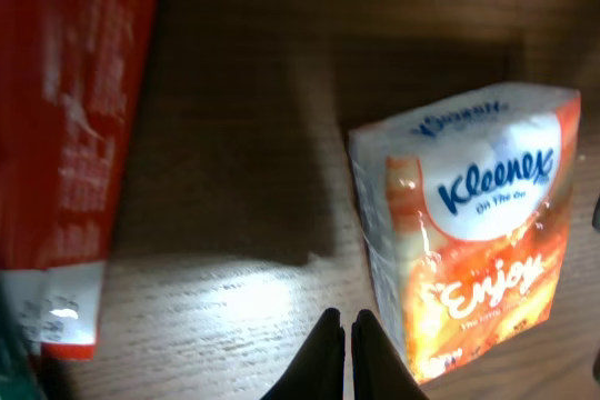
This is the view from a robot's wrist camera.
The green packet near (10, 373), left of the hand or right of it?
Left, I think.

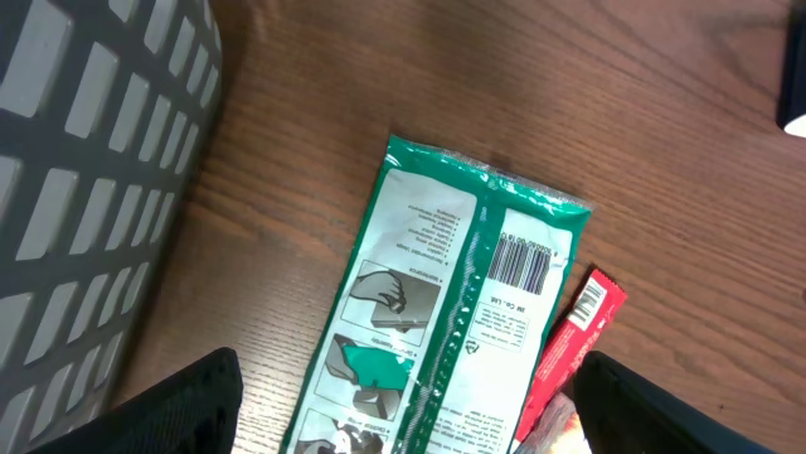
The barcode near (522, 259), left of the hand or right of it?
Right, I think.

